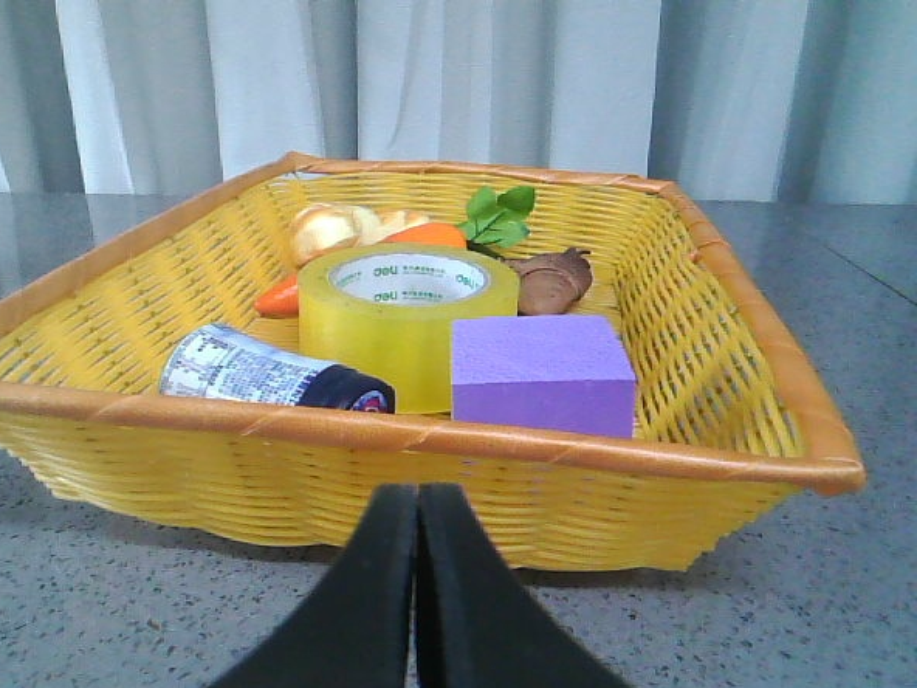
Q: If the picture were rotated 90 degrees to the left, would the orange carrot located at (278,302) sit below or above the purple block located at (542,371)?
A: below
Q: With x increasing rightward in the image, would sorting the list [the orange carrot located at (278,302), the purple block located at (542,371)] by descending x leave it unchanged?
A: no
